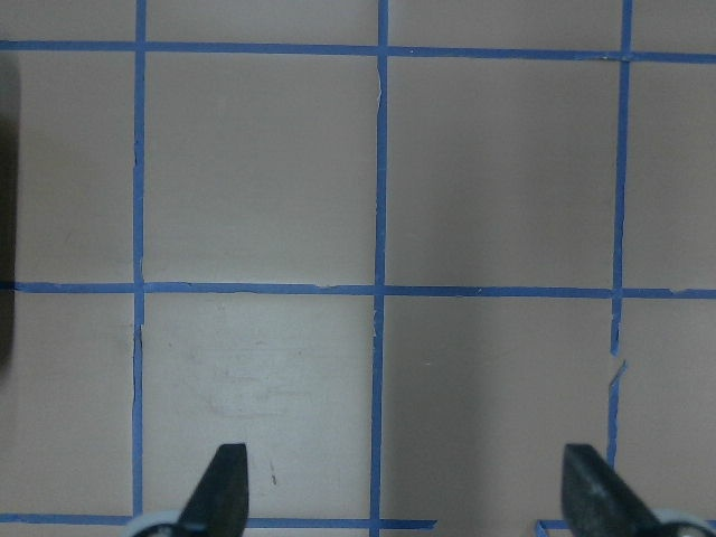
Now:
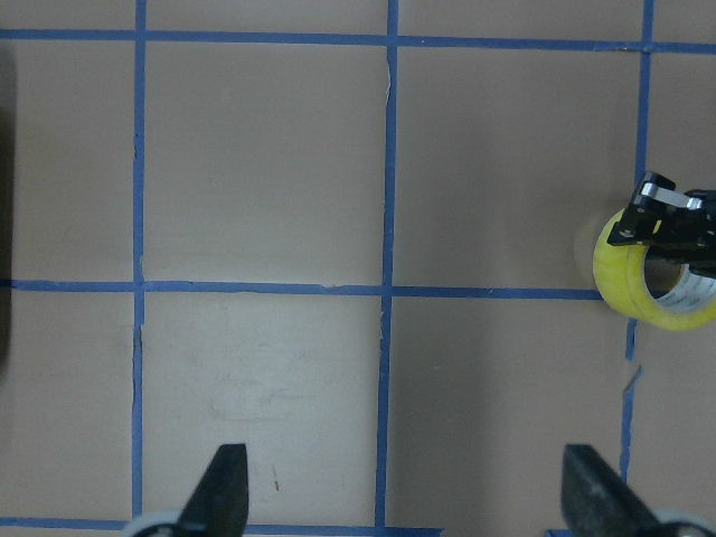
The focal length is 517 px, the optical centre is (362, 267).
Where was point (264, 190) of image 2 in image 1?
[261, 194]
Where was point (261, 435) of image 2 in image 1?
[259, 430]
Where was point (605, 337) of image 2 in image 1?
[590, 333]
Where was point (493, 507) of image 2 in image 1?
[485, 499]
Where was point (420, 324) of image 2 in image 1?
[412, 322]
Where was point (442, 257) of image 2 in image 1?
[433, 258]
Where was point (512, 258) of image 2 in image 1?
[500, 258]
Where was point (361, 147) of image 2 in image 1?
[354, 152]
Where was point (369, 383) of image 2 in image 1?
[364, 379]
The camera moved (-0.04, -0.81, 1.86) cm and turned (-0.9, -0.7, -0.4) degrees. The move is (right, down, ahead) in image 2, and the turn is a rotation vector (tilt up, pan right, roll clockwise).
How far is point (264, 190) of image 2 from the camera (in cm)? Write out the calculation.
In image 1: (261, 194)
Lens distortion: small
With the camera's turn undone = (261, 194) rotated by (0.9, 0.7, 0.4) degrees = (268, 185)
Shift in y = 185 − 190 = -5 px, too small to triangulate
Estimated depth ≈ 49.6 cm
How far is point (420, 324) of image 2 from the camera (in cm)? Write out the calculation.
In image 1: (412, 322)
Lens distortion: small
With the camera's turn undone = (412, 322) rotated by (0.9, 0.7, 0.4) degrees = (418, 314)
Shift in y = 314 − 324 = -10 px
Pixels from centre = 314 − 267 = 47 px
Depth = (focal length × move down − pixels from centre × move ahead) / shift = (517 × (-0.81) − 47 × 1.86) / (-10) = (-418.77 − 87.42) / (-10) = -506.19 / (-10) = 50.6 cm
